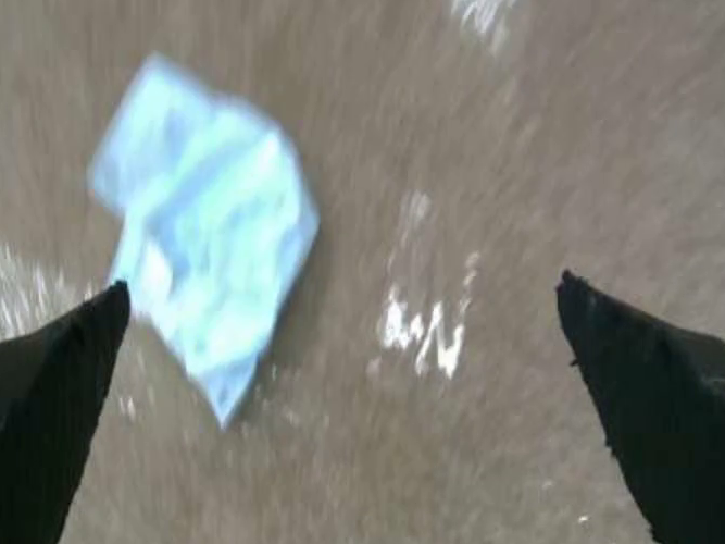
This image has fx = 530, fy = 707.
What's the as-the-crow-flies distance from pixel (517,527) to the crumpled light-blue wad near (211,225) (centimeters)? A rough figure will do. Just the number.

20

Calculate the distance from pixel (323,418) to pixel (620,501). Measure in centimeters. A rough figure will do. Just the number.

16

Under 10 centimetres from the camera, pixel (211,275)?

Nope

